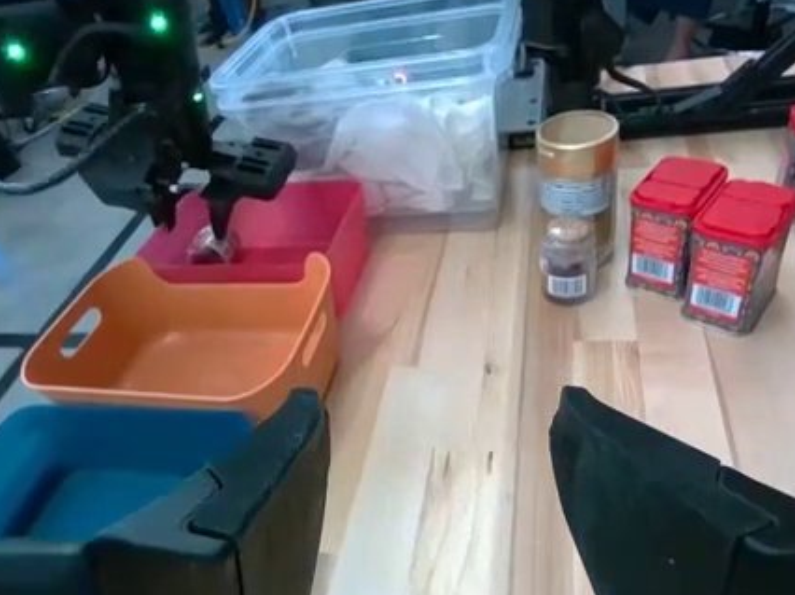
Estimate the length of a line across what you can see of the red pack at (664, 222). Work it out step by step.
Physical size ≈ 9.8 cm
Opposite edges: (641, 287), (688, 159)
Size in the image = √((688 - 641)² + (287 - 159)²) = 136 px
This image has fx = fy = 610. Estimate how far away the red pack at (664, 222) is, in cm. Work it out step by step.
Depth = focal length × physical size / size in the image = 610 × 9.8 / 136 = 44.0 cm
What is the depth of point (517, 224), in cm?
56.2
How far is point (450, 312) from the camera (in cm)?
49.1
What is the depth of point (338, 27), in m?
0.635
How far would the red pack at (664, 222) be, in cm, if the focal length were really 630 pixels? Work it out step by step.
Depth = focal length × physical size / size in the image = 630 × 9.8 / 136 = 45.4 cm
